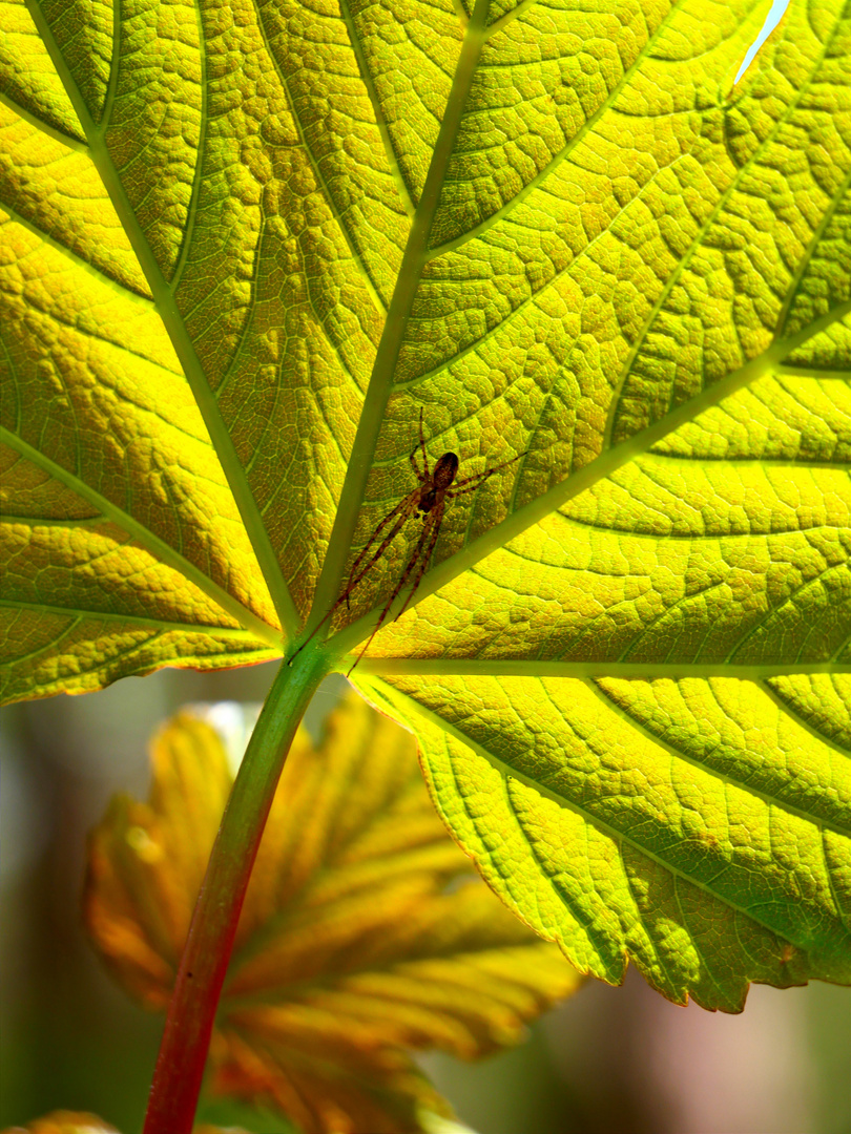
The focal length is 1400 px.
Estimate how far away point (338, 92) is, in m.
0.10
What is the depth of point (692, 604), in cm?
11.2
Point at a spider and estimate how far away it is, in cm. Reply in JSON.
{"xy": [398, 519], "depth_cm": 11.3}
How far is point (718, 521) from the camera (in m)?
0.11
